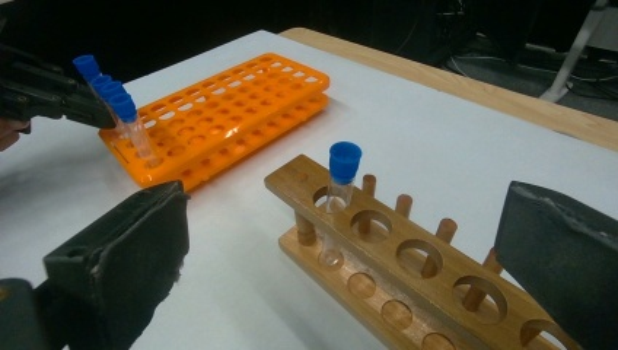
Estimate the distance from the camera to point [593, 333]. Tell me briefly.
Roughly 2.4 in.
At what distance from the camera does point [327, 85] appear? Answer in a sentence.
The depth is 15.0 in.
Check: point [150, 165] nearer than 20 in to camera? True or false?
True.
Find which of point [432, 102] and point [105, 140] lies farther from the camera. Answer in a sentence.
I'd go with point [432, 102].
So how far is point [105, 140] from point [163, 334]? Answer in a sentence.
It's about 8.1 in.
what's the real distance point [432, 102] to point [150, 165]
Tell me briefly.
Straight line: 13.3 in.
I need to know if point [290, 153] is closer than 5.8 in to the camera. True or false?
False.
